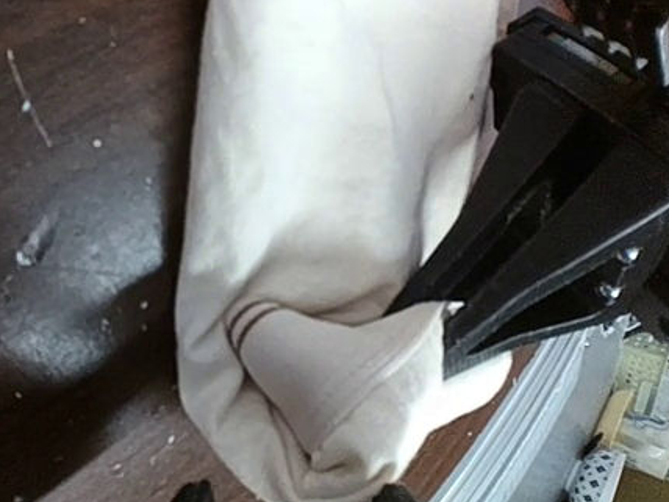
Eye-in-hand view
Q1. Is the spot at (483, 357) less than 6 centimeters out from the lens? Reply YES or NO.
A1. NO

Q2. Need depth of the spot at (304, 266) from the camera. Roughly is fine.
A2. About 12 centimeters.

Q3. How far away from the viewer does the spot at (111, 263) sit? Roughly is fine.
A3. The camera is 9 centimeters from the spot at (111, 263).

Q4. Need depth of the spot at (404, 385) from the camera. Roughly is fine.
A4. 11 centimeters.

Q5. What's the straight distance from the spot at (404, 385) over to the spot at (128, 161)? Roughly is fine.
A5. 7 centimeters or so.

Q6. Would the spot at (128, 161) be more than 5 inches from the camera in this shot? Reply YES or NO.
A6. NO

